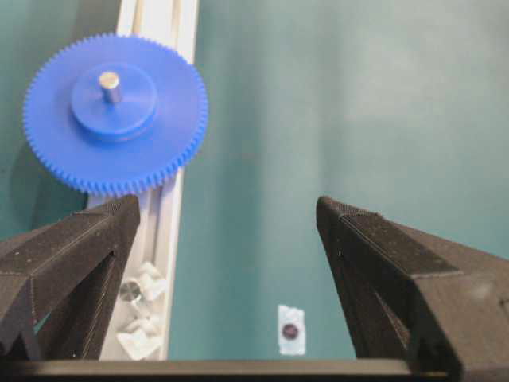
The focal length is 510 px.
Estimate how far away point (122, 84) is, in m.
0.33
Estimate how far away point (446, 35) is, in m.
0.46
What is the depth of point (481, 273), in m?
0.10
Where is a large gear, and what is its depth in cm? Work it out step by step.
Pixel: (114, 149)
Edge pixels: (24, 115), (207, 115)
Size in pixels = 207 − 24 = 183 px
Physical size ≈ 12.0 cm
Distance from the camera = focal length × physical size / size in pixels = 510 × 12.0 / 183 = 33.4 cm
